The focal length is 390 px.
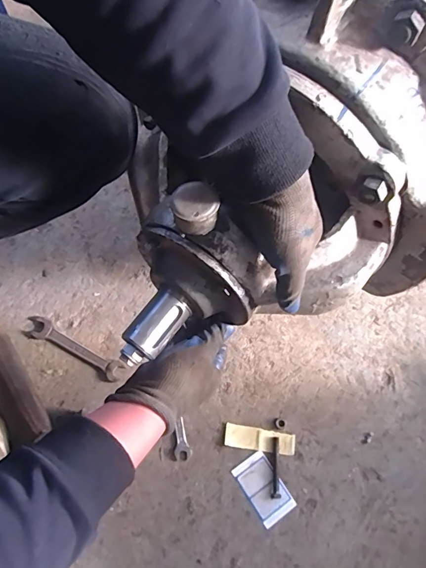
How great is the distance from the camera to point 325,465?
60.7 centimetres

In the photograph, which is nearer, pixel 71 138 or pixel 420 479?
pixel 71 138

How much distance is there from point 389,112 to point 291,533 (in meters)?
0.56

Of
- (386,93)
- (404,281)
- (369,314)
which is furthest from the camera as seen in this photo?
(369,314)

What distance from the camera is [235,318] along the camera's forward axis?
17.92 inches

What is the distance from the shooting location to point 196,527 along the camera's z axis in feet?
1.86

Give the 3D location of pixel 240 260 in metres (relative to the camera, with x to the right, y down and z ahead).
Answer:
(0.027, -0.023, 0.386)

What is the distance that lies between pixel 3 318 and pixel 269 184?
1.847ft

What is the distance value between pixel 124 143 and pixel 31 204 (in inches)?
4.50

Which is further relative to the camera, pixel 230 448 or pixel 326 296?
pixel 230 448

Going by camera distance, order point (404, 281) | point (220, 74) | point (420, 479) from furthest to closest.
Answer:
point (420, 479) → point (404, 281) → point (220, 74)

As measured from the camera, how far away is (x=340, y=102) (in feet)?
1.11

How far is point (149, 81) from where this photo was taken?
10.14 inches

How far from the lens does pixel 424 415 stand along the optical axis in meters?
0.64

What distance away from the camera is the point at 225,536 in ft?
1.86

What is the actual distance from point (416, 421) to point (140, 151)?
0.59m

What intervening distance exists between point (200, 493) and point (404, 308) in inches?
18.30

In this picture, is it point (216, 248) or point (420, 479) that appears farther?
point (420, 479)

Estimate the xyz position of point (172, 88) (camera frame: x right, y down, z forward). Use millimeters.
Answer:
(-27, -129, 258)

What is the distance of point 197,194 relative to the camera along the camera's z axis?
0.34m

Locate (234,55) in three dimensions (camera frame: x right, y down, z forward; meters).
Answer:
(0.013, -0.144, 0.248)

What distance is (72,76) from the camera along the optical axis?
357mm

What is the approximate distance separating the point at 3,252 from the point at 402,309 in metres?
0.73
